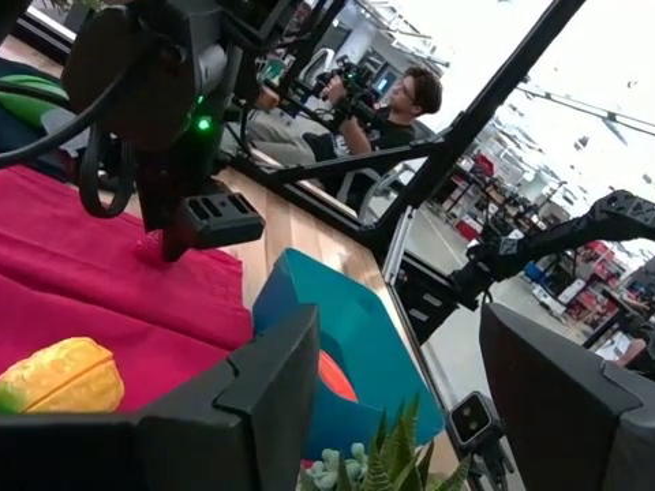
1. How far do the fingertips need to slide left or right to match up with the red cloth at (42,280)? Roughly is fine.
22 cm left
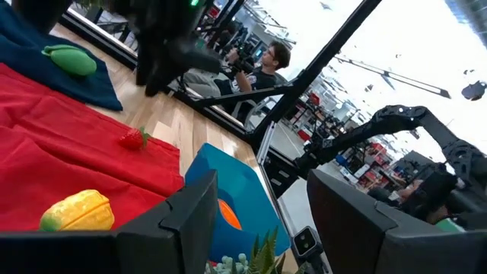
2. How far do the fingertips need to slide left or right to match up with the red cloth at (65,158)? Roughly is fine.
22 cm left
